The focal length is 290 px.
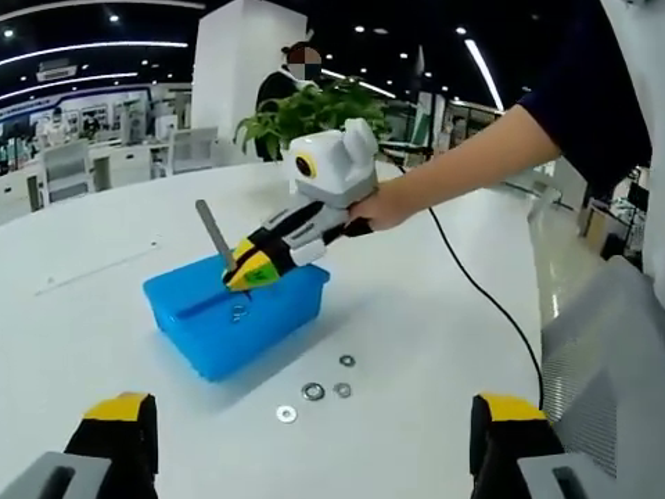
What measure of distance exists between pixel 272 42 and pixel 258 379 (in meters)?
3.767

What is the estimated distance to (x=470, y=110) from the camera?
479.9cm

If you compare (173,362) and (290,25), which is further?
(290,25)

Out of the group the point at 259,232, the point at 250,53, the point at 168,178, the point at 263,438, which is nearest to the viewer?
the point at 263,438

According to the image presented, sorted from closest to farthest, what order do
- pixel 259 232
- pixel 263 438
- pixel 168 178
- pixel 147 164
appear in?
pixel 263 438 < pixel 259 232 < pixel 168 178 < pixel 147 164

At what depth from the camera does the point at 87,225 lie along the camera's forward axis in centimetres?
48.8

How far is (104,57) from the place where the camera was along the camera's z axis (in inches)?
127.98

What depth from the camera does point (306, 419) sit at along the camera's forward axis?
0.202 m

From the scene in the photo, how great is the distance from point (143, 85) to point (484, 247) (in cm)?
630.5

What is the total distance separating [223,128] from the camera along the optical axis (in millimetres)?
2985

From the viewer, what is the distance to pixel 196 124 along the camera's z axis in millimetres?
3253

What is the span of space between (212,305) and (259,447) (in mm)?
184

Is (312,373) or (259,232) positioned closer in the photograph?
(312,373)

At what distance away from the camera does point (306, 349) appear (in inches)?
10.88

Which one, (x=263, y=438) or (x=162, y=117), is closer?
(x=263, y=438)

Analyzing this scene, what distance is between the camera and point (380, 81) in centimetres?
481.3

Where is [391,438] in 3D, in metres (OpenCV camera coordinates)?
(0.049, 0.146, 0.191)

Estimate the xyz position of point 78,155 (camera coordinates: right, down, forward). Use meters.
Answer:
(-2.007, -0.801, 1.591)

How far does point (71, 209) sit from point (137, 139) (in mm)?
2720

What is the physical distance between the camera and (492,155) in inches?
10.55

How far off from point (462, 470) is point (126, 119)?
363.9 cm

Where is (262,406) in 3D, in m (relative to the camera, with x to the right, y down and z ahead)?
(-0.055, 0.126, 0.207)

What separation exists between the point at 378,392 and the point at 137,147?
2721mm
